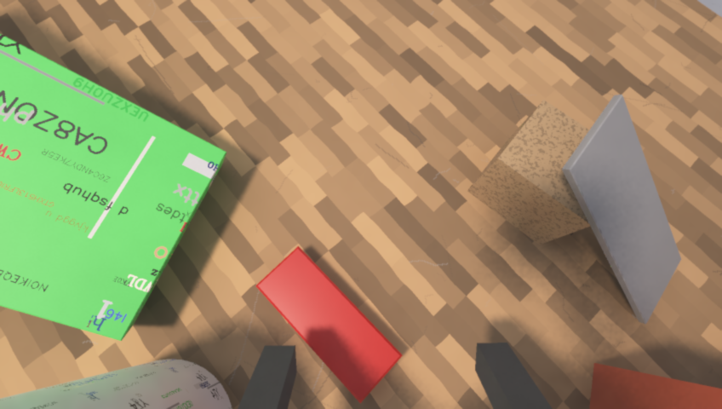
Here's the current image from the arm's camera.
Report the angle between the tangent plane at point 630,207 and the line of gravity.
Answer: 54°
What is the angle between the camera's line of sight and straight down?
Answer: 17°
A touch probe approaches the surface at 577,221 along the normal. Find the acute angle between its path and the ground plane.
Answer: 1°
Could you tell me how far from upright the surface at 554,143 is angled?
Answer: 90°
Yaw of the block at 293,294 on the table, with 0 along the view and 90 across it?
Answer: 50°
